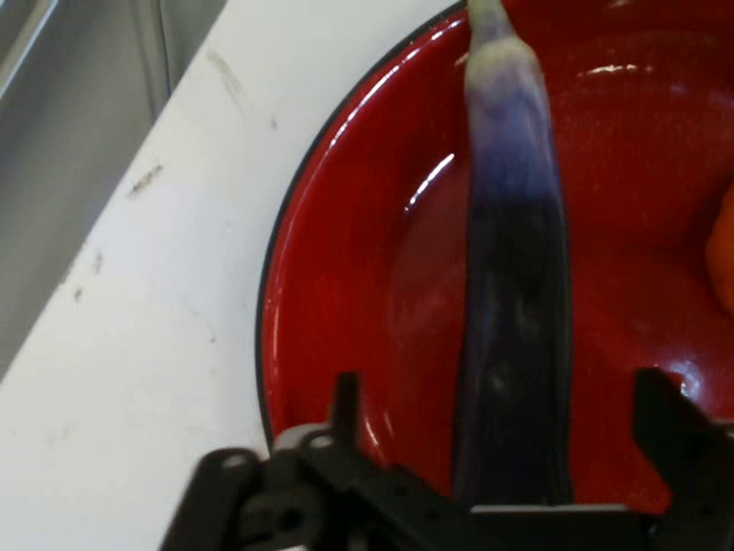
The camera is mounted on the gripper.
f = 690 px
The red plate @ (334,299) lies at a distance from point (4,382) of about fifteen centimetres.
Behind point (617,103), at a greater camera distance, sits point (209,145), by four centimetres.
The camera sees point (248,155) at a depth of twenty-eight centimetres.
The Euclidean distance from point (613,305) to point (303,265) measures eleven centimetres.
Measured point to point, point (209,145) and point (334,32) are seven centimetres apart.
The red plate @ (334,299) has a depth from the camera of twenty-six centimetres.
